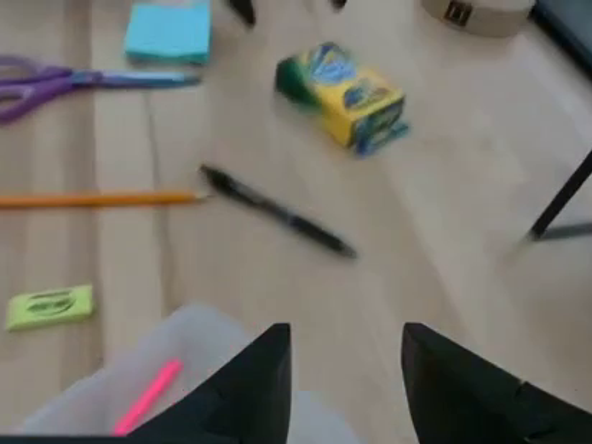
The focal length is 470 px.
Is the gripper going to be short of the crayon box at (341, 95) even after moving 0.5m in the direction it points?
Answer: No
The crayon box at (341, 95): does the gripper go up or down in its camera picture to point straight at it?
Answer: up
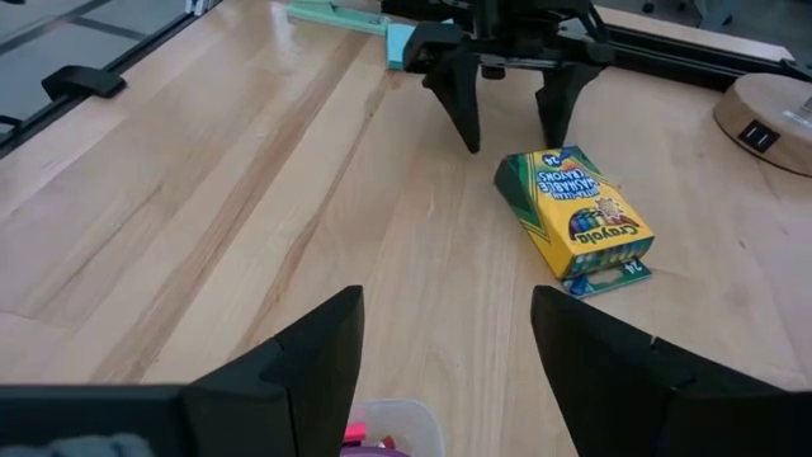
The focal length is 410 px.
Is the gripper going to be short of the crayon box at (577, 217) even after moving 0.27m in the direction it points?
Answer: No
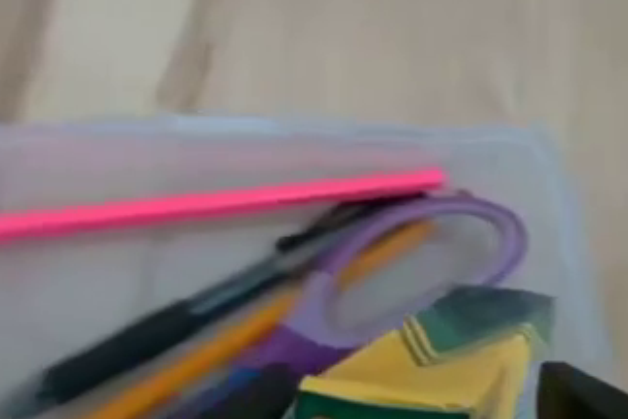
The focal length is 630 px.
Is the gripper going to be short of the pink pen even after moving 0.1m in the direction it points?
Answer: No
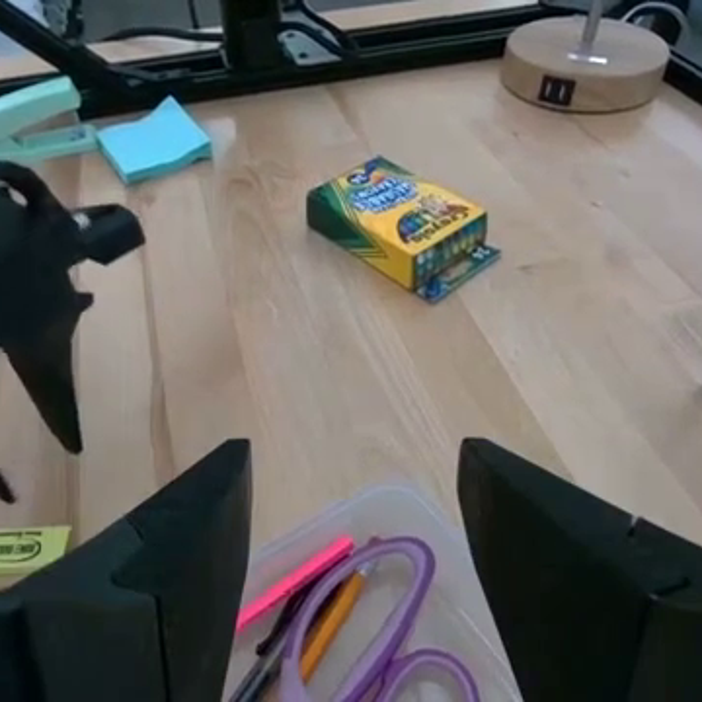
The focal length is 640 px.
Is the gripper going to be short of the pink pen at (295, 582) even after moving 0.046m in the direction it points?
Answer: Yes
